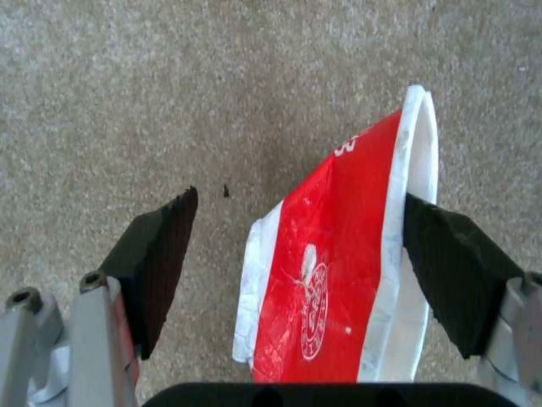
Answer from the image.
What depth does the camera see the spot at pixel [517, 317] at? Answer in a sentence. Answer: The range from the camera to the spot at pixel [517, 317] is 7.1 cm.
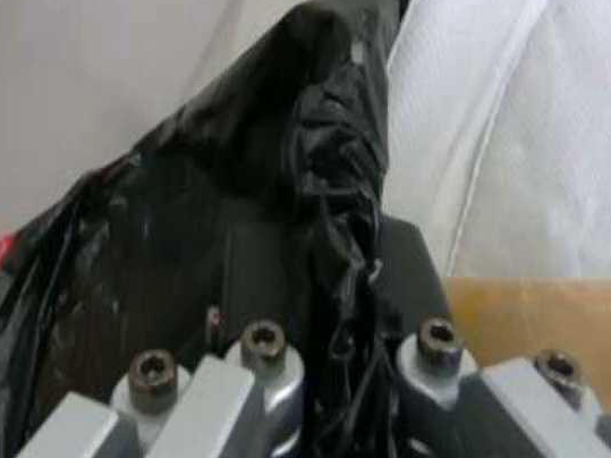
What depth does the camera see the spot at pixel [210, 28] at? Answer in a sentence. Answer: The range from the camera to the spot at pixel [210, 28] is 97.0 cm.
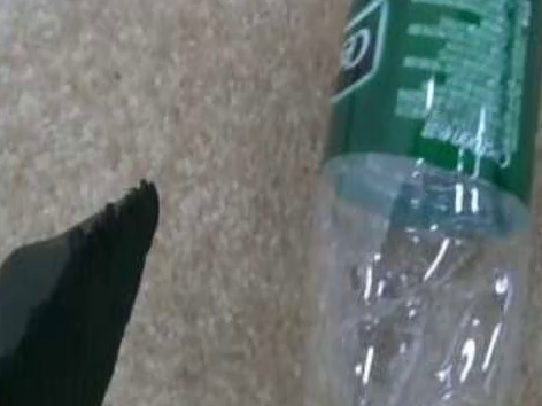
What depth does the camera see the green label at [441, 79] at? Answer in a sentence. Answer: The range from the camera to the green label at [441, 79] is 13.8 cm.
